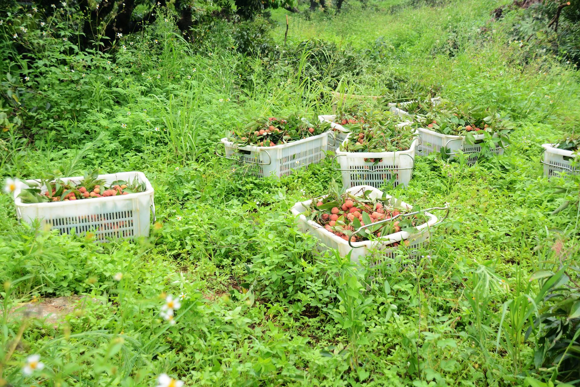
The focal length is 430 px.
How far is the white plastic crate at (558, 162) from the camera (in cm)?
356.1
